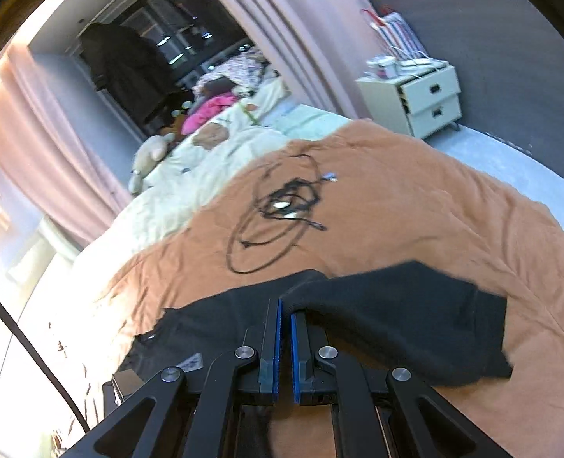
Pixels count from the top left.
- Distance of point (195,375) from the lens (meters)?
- Roughly 0.068 m.
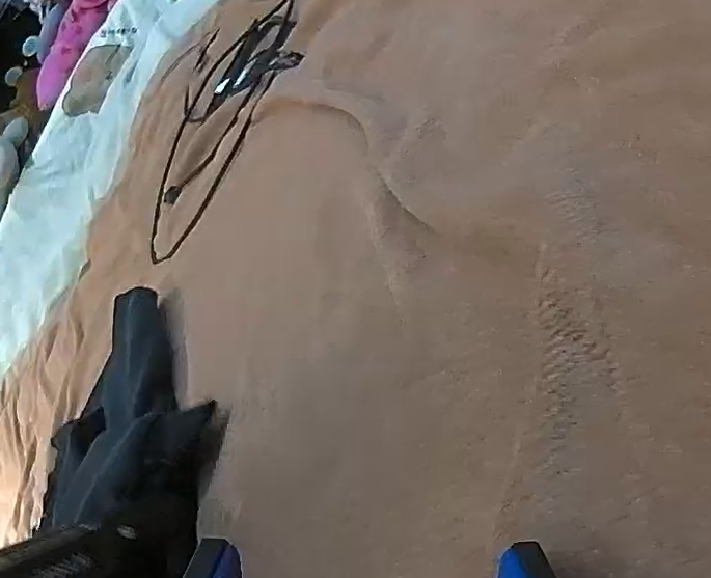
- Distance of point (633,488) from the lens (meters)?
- Roughly 0.121 m.
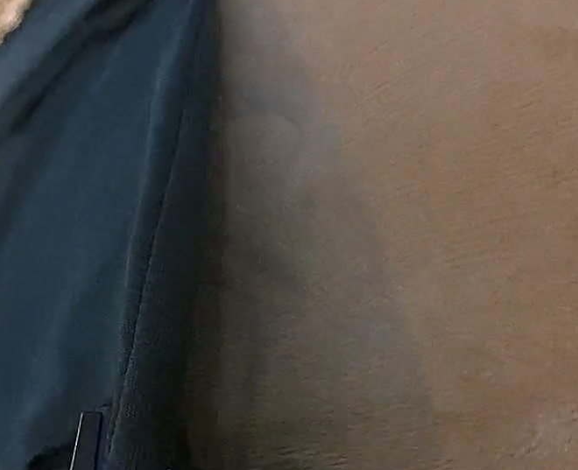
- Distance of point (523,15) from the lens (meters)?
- Roughly 0.175 m.
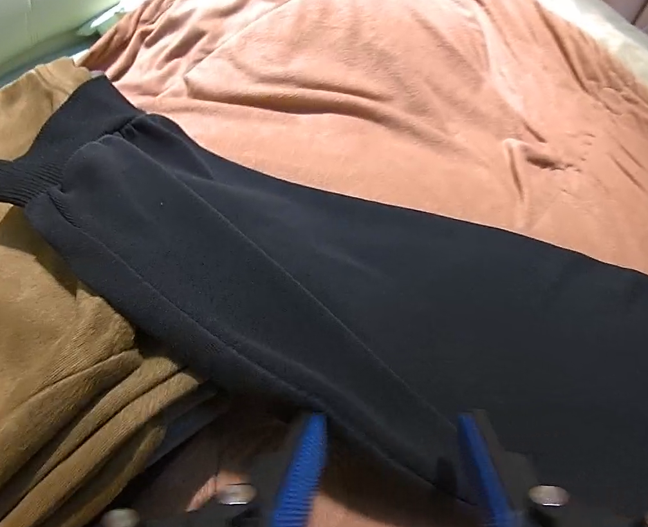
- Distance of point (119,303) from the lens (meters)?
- Roughly 0.102 m.
